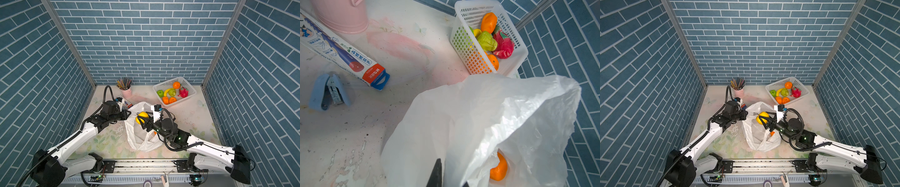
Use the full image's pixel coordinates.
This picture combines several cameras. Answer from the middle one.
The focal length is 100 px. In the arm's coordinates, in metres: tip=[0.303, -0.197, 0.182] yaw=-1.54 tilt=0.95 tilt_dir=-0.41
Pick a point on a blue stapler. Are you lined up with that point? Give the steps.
Blue stapler: at (328, 91)
Where the gripper would land, going straight down: (407, 149)
Offset right in the image ≈ -0.153 m
Offset up in the image ≈ 0.096 m
Image right, in the arm's axes = (cos(yaw), sin(yaw)) = (cos(-1.54), sin(-1.54)) = (0.031, -1.000)
Image up, in the arm's axes = (-sin(yaw), cos(yaw)) = (1.000, 0.031)
Move = offset right × image right + offset up × image up = -0.153 × (0.031, -1.000) + 0.096 × (1.000, 0.031) = (0.091, 0.156) m
Target = tip + move = (0.303, -0.197) + (0.091, 0.156) = (0.394, -0.041) m
Length of the move = √(0.091² + 0.156²) = 0.181 m
Lined up (within 0.02 m)? 0.181 ≥ 0.02, so no
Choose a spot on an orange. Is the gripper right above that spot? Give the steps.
Orange: at (498, 170)
Where the gripper would land, going straight down: (407, 149)
Offset right in the image ≈ 0.219 m
Offset up in the image ≈ -0.051 m
Image right, in the arm's axes = (cos(yaw), sin(yaw)) = (cos(-1.54), sin(-1.54)) = (0.031, -1.000)
Image up, in the arm's axes = (-sin(yaw), cos(yaw)) = (1.000, 0.031)
Move = offset right × image right + offset up × image up = 0.219 × (0.031, -1.000) + (-0.051) × (1.000, 0.031) = (-0.044, -0.221) m
Target = tip + move = (0.303, -0.197) + (-0.044, -0.221) = (0.259, -0.418) m
Length of the move = √((-0.044)² + (-0.221)²) = 0.225 m
Lined up (within 0.02 m)? 0.225 ≥ 0.02, so no
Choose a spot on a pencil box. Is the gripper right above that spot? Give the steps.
Pencil box: at (342, 52)
Where the gripper would land, going straight down: (407, 149)
Offset right in the image ≈ -0.152 m
Offset up in the image ≈ 0.174 m
Image right, in the arm's axes = (cos(yaw), sin(yaw)) = (cos(-1.54), sin(-1.54)) = (0.031, -1.000)
Image up, in the arm's axes = (-sin(yaw), cos(yaw)) = (1.000, 0.031)
Move = offset right × image right + offset up × image up = -0.152 × (0.031, -1.000) + 0.174 × (1.000, 0.031) = (0.169, 0.157) m
Target = tip + move = (0.303, -0.197) + (0.169, 0.157) = (0.472, -0.040) m
Length of the move = √(0.169² + 0.157²) = 0.231 m
Lined up (within 0.02 m)? 0.231 ≥ 0.02, so no
